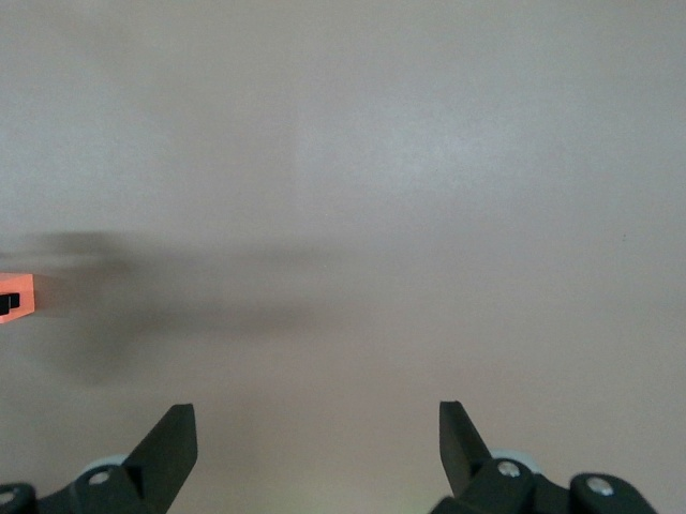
Q: Taking 0.3 meters as the threshold, is the orange cube at (16, 298) beyond it from the camera? Return a boolean.
A: true
Q: What's the distance from my viewpoint to the spot at (170, 193)?
A: 0.605 meters
Q: I wonder if the spot at (568, 97) is further away from the camera than the spot at (372, 411). Return a boolean.
A: false
Q: If I'm looking through this camera, how far away is the spot at (99, 233)?
A: 0.619 meters
Q: Depth to the spot at (342, 160), please.
A: 0.589 meters
